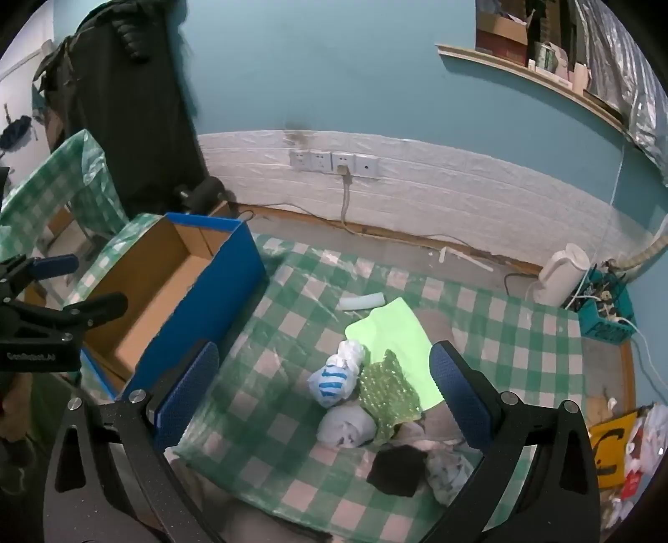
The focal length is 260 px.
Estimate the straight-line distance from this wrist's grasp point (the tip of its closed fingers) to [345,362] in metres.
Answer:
0.188

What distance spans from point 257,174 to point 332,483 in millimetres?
1110

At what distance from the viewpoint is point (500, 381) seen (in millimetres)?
291

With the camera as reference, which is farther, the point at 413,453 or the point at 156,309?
the point at 156,309

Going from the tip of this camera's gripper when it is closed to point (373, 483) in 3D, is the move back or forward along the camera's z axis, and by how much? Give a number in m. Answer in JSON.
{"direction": "forward", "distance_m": 0.073}

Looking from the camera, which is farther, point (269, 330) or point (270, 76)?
point (270, 76)

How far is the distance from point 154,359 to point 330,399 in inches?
8.41

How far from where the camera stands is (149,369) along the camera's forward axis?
9.12 inches

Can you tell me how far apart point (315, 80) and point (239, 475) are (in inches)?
38.11

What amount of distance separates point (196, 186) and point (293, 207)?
510mm

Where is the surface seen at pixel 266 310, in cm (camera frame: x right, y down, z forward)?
(-8.7, 6.1, 38.6)

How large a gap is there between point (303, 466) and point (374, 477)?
0.088 metres

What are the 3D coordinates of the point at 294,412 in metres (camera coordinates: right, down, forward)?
(-0.037, 0.184, 0.297)

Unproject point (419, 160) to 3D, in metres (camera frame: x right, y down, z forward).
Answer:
(0.315, -0.363, 0.749)

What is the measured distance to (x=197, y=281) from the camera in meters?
0.296

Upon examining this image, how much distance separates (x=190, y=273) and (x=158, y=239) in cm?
9.9

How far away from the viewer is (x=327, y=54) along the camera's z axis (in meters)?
0.583

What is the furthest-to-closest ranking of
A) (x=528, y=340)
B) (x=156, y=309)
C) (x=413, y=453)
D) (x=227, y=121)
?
1. (x=227, y=121)
2. (x=156, y=309)
3. (x=528, y=340)
4. (x=413, y=453)

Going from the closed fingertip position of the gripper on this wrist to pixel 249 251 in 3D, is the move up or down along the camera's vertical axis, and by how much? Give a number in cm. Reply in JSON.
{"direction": "up", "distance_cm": 6.7}

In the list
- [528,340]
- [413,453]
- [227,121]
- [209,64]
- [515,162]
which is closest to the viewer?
[413,453]

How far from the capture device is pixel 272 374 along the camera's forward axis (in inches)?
12.94

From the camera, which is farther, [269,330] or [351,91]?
[351,91]

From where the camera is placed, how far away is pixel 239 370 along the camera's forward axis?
0.325 m

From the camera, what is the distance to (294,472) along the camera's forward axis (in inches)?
9.36

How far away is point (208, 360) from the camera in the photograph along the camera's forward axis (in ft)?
0.308

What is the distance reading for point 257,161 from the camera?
1.004m

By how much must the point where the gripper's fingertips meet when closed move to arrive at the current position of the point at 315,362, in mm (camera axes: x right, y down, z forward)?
(-13, 91, 215)
